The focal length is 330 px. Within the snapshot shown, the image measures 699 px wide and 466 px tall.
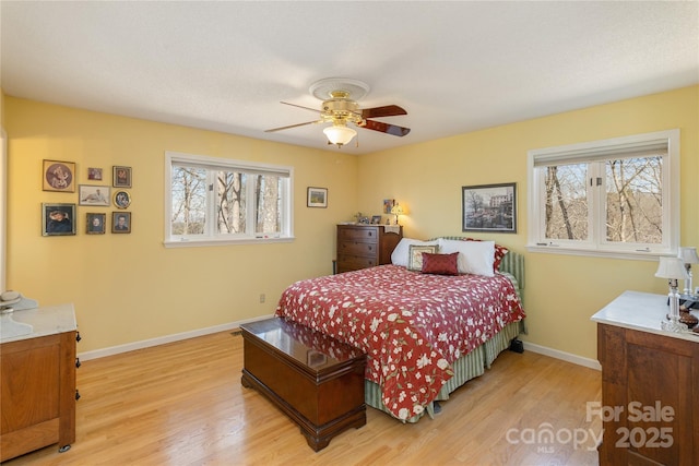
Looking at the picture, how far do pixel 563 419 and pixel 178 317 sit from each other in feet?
12.3

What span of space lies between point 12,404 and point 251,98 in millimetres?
2569

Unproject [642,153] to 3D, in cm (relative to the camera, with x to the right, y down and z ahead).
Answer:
(252, -69, 283)

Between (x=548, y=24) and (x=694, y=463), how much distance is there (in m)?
2.31

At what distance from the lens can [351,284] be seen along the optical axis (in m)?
3.04

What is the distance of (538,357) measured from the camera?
10.9 ft

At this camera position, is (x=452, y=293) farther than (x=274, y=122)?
No

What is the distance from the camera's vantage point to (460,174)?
161 inches

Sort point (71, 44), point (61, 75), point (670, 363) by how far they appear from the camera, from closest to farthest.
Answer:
point (670, 363), point (71, 44), point (61, 75)

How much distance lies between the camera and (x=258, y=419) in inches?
89.0

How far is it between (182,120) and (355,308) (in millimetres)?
2768

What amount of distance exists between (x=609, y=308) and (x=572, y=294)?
4.37 ft

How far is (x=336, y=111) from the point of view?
8.50 ft

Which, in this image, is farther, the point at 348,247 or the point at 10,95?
the point at 348,247

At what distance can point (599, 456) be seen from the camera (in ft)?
6.05

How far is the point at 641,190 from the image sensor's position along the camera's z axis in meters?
2.93

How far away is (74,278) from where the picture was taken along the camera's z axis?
3137mm

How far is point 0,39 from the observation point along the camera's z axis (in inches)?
76.2

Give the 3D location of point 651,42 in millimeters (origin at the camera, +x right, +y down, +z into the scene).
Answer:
(1799, -1138, 1962)

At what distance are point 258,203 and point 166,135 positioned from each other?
1.31 m

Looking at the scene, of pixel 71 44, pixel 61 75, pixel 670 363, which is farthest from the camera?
pixel 61 75

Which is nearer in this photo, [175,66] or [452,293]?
[175,66]

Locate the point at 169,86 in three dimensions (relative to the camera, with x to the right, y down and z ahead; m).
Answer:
(-1.44, -1.17, 2.63)
